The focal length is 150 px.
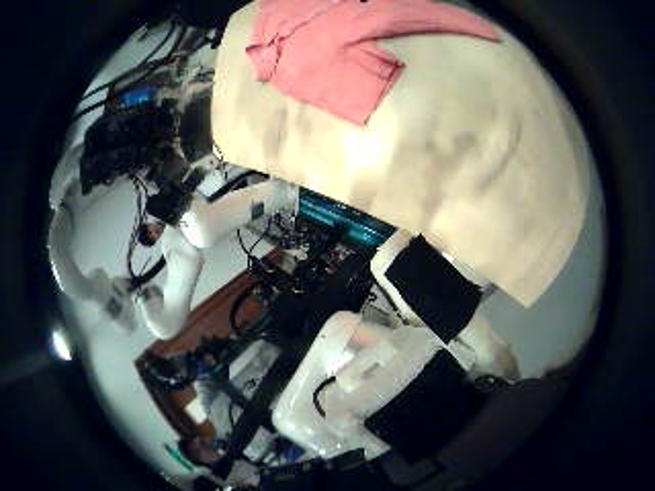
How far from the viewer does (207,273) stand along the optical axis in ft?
4.98

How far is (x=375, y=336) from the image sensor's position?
0.511 ft

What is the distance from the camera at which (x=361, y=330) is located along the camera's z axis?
0.537ft

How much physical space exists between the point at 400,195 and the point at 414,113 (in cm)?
15.3

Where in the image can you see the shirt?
(338, 52)

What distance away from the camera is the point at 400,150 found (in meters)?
0.23

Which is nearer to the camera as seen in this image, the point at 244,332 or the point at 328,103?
the point at 328,103

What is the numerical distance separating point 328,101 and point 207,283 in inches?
75.16

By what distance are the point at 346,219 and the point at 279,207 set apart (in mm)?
208

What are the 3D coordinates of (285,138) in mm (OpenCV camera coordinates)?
(-94, -265, 345)

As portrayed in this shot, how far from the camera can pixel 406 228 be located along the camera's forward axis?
0.974ft

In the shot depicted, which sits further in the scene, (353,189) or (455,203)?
(353,189)

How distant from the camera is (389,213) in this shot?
0.996ft

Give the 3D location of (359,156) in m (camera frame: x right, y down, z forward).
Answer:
(0.073, -0.168, 0.280)

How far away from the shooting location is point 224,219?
0.32 metres

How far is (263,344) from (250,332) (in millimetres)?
76

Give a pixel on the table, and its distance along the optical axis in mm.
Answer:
(451, 154), 184 mm

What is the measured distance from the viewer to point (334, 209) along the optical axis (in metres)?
0.44

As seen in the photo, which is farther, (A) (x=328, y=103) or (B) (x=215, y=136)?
(B) (x=215, y=136)
